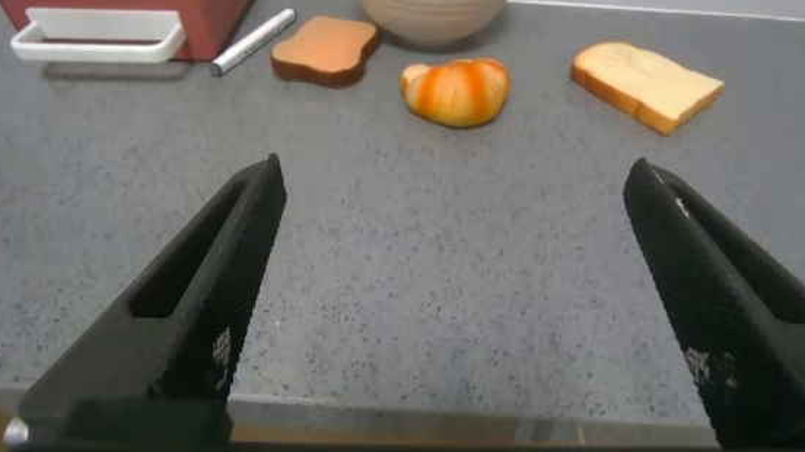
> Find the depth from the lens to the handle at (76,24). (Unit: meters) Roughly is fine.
That's 0.47 meters.
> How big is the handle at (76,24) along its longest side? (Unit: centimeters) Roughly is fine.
Approximately 16 centimeters.
